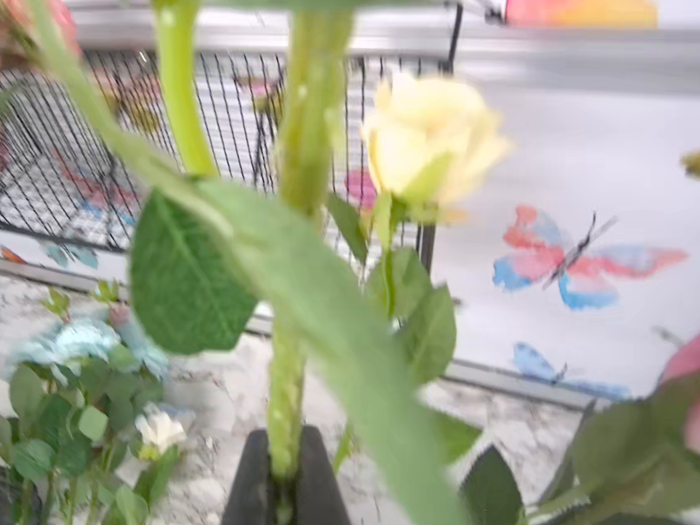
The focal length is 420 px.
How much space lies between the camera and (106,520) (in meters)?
0.425

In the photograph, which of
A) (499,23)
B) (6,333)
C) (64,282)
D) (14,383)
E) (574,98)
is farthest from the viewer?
(64,282)

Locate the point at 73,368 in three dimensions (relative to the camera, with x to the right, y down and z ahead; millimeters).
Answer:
(-299, 108, 413)

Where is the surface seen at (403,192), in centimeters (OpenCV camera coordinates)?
(2.3, -3.2, 20.3)

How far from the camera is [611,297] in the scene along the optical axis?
47.3cm

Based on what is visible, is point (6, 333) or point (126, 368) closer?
point (126, 368)

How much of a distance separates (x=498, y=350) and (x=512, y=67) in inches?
13.87

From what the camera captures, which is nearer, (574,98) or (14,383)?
(574,98)

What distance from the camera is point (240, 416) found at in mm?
526

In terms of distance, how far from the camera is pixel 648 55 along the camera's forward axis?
0.291 metres

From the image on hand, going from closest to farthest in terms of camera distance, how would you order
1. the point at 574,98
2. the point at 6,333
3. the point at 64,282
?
1. the point at 574,98
2. the point at 6,333
3. the point at 64,282

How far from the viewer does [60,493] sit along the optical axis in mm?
454

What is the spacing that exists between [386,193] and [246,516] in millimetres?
156

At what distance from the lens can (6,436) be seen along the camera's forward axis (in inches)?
15.61

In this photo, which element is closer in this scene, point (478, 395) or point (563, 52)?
point (563, 52)

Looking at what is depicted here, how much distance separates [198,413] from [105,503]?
0.434 feet

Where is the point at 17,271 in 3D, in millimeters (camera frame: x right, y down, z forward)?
(-593, 18, 649)

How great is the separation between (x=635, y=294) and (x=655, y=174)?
132mm

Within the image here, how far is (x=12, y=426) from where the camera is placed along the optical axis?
0.398 metres

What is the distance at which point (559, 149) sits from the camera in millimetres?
372

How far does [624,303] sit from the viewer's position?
476 millimetres

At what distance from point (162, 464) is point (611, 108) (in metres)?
0.522

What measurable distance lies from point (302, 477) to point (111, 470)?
20.14 inches
